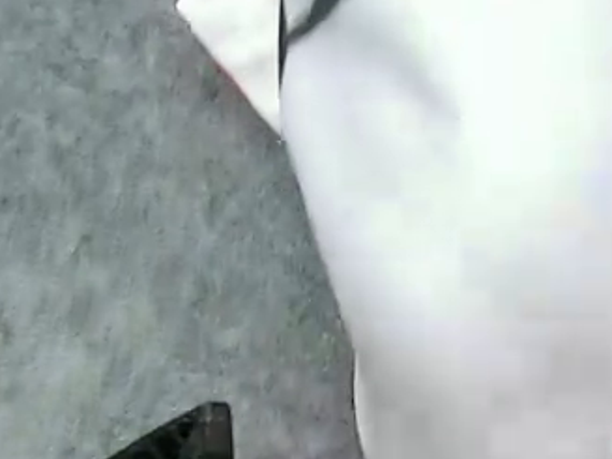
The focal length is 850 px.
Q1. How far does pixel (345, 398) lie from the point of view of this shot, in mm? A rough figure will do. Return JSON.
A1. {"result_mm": 210}

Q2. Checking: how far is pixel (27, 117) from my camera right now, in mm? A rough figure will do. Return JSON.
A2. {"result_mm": 193}

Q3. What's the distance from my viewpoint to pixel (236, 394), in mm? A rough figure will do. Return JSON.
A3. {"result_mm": 207}

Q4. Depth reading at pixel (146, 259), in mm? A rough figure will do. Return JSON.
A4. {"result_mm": 200}

